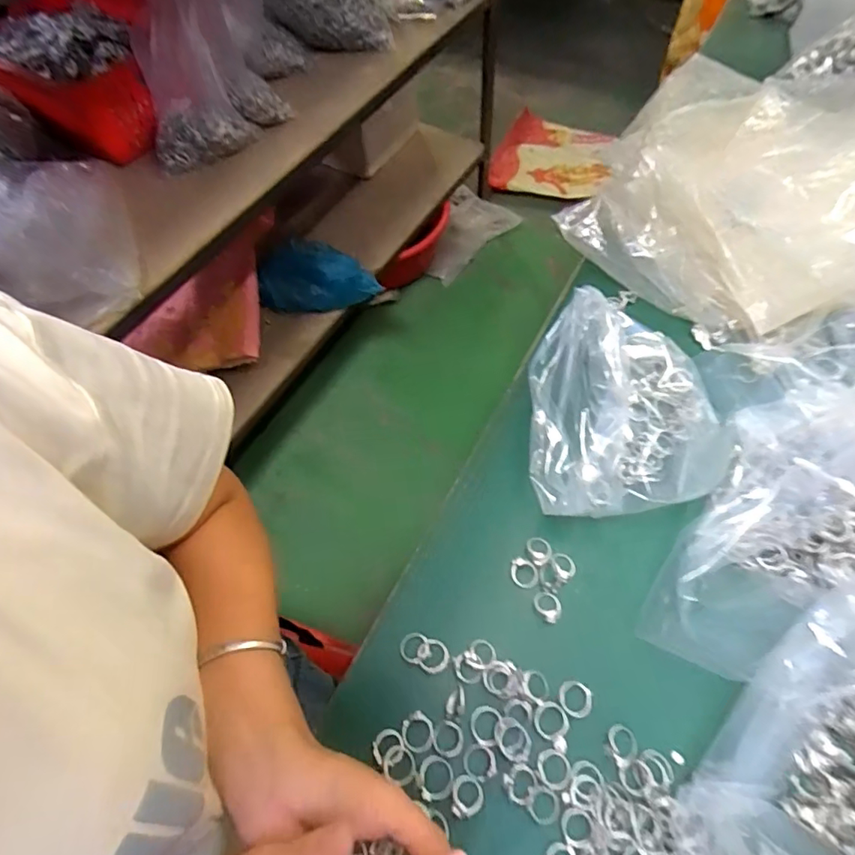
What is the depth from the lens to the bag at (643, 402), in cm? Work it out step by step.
Edges: (592, 286), (592, 517)
Actual span across the line of sight ≈ 18.9 cm
Apparent span = 517 - 286 = 231 px
Focal length ≈ 530 px
Distance from the camera = focal length · actual span / apparent span = 530 · 18.9 / 231 = 43.4 cm
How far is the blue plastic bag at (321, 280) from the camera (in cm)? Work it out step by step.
Edges: (258, 288), (383, 288)
Actual span across the line of sight ≈ 28.5 cm
Apparent span = 383 - 258 = 125 px
Distance from the camera = focal length · actual span / apparent span = 530 · 28.5 / 125 = 120.8 cm
